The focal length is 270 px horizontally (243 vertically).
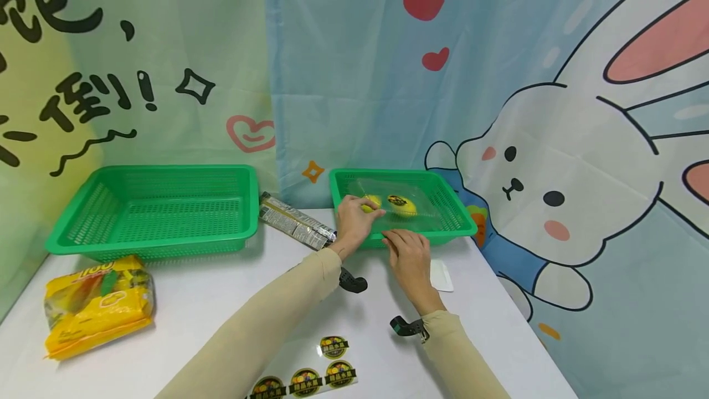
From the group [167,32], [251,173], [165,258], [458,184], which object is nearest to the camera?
[167,32]

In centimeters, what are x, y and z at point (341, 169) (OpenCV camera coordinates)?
(-1.0, -9.3, 76.0)

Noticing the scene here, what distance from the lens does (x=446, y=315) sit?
473 mm

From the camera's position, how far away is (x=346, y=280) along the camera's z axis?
1.533ft

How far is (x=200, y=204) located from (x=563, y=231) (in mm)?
855

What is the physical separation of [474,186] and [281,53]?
0.570 m

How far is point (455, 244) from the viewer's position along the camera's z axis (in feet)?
2.432

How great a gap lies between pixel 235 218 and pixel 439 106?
0.586 metres

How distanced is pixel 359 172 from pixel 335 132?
6.10 inches

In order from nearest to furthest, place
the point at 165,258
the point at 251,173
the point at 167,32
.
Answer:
1. the point at 167,32
2. the point at 165,258
3. the point at 251,173

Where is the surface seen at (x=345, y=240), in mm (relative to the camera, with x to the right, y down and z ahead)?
(1, 82, 496)

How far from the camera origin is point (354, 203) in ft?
1.819

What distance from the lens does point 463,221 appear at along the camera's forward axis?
0.704 metres

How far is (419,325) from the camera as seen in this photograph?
48.6 centimetres

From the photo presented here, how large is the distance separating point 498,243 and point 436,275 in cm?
19.8

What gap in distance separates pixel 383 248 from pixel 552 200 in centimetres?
39.1

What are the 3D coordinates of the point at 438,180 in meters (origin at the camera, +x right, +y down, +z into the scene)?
(0.277, -0.064, 0.813)

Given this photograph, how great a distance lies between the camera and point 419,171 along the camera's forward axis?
80.9cm

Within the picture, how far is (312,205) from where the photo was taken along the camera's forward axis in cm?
86.3

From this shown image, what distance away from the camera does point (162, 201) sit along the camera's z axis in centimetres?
68.7

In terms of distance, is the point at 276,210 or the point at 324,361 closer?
the point at 324,361

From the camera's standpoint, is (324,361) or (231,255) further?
(231,255)

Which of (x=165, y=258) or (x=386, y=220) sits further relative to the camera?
(x=386, y=220)
